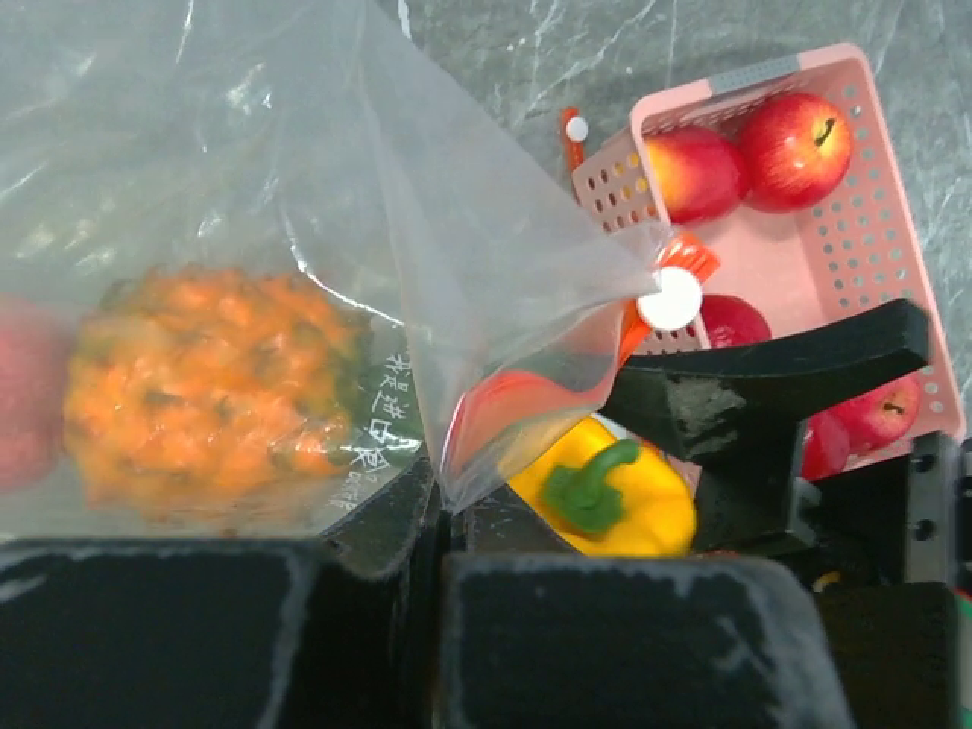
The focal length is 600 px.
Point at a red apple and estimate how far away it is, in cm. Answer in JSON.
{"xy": [795, 140], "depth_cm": 38.7}
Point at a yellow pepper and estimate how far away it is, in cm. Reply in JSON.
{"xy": [609, 494], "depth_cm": 17.8}
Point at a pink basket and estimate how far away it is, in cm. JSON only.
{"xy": [822, 265], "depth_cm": 47.0}
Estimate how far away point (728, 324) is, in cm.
36.2
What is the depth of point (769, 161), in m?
0.393
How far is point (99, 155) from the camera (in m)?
0.292
